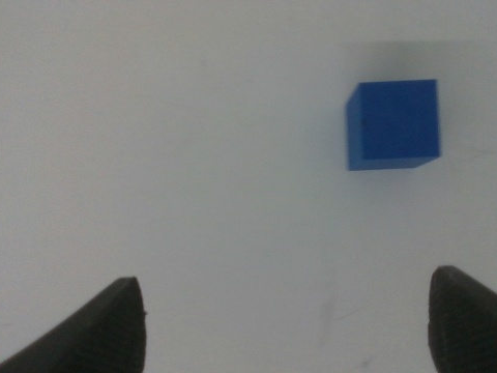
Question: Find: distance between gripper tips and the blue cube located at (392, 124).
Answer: About 7.7 in.

